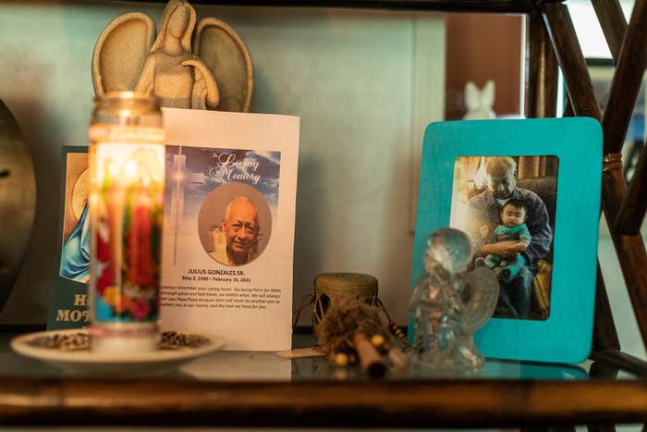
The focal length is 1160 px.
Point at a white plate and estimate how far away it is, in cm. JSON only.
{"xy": [111, 359], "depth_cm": 87.7}
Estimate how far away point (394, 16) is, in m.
1.272
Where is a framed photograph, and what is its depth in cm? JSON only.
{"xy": [520, 225], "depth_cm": 104.6}
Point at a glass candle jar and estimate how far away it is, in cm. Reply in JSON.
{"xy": [126, 221], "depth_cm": 91.5}
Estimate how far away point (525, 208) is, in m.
1.047
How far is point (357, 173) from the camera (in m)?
1.272
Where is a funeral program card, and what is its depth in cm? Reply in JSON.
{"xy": [230, 227], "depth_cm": 107.0}
